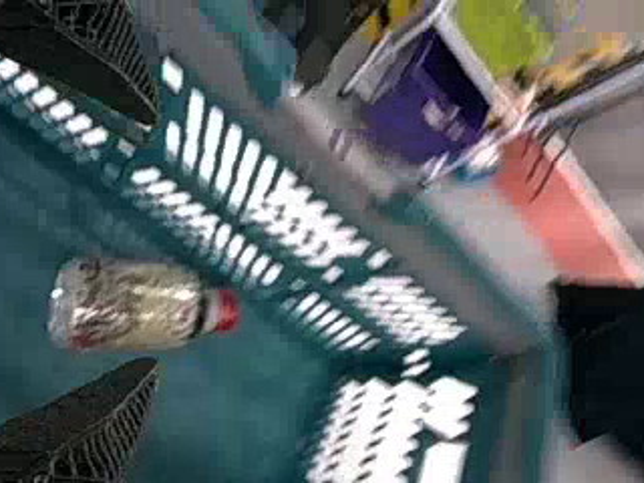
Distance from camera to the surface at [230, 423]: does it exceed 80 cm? No.
